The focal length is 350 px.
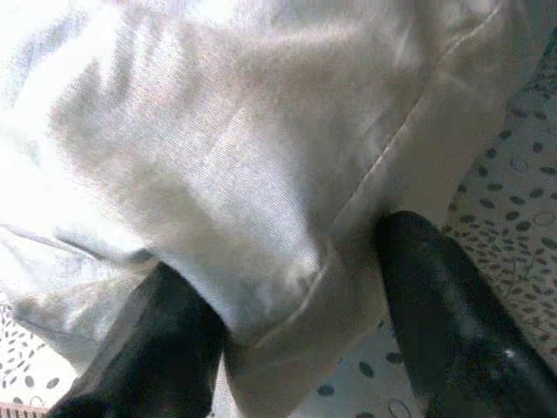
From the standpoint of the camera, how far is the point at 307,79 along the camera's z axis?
0.077 meters

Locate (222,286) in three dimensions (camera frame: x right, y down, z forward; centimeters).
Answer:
(-1.1, 1.5, 6.5)

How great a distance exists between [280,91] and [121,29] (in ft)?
0.121

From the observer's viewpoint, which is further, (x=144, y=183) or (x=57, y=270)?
(x=57, y=270)

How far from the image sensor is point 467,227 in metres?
0.201

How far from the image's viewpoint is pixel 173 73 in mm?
72

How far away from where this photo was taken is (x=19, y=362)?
0.752 feet

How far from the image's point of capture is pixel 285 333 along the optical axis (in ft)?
0.241

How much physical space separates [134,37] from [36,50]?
0.087ft

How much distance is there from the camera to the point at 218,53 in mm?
75

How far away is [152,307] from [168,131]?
1.33 inches

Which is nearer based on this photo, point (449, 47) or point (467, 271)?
point (467, 271)

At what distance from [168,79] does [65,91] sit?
2.2 centimetres

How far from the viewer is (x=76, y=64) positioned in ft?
0.248

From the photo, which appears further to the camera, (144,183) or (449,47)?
(449,47)

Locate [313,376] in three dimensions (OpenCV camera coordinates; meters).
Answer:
(0.009, 0.044, 0.091)

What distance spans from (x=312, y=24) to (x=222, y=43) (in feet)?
0.071

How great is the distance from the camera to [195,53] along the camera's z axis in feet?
0.242

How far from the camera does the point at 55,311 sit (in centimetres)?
9.3

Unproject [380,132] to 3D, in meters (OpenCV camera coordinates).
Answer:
(0.024, -0.017, 0.083)
